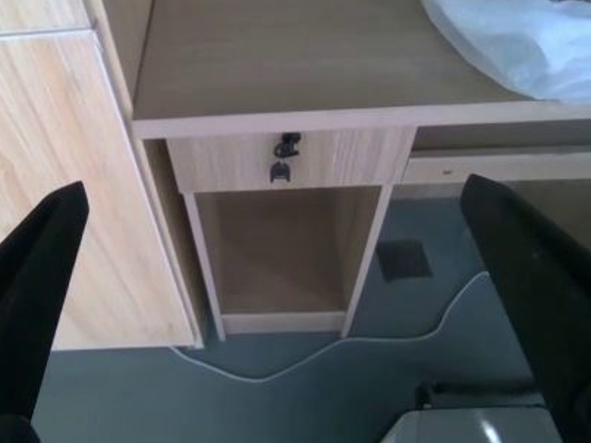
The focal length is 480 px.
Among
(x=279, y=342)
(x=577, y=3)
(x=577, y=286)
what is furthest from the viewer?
(x=279, y=342)

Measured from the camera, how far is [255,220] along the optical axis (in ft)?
3.670

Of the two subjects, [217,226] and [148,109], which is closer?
[148,109]

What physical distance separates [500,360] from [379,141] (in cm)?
74.4

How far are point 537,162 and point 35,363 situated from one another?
2.162 feet

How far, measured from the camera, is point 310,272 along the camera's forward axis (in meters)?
1.047

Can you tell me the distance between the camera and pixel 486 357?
43.88 inches

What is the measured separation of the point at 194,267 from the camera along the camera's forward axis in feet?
2.827

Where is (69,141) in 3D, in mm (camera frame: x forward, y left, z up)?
(509, 256, 90)

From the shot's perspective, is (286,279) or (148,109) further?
(286,279)

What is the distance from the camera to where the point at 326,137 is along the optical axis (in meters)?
0.562

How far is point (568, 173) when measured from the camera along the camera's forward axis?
665 millimetres

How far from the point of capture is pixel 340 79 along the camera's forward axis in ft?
1.814

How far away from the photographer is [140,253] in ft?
2.272

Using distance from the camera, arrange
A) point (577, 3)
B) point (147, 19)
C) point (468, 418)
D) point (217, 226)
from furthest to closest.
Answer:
point (217, 226) → point (468, 418) → point (147, 19) → point (577, 3)

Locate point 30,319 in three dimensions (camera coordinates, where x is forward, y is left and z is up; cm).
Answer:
(8.9, 5.3, -2.0)

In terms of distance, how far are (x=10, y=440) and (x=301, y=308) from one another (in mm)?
948

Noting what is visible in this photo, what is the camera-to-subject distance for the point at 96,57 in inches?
17.02

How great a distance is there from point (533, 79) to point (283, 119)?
253 millimetres

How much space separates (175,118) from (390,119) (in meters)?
0.233

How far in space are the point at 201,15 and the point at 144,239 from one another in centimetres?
31.9

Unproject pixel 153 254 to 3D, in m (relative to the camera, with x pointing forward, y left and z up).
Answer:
(0.699, 0.216, -0.050)

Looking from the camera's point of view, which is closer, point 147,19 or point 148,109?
point 148,109
